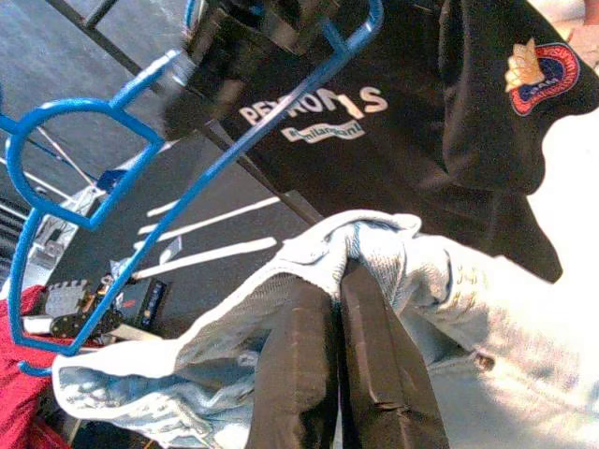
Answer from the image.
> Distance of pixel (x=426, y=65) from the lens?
about 14.5 inches
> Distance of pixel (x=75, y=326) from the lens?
about 39.7 inches
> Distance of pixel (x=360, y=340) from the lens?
about 2.7 inches
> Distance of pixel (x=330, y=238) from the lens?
about 4.2 inches
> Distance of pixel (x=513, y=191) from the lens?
about 16.8 inches
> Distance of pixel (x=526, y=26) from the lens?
about 12.8 inches
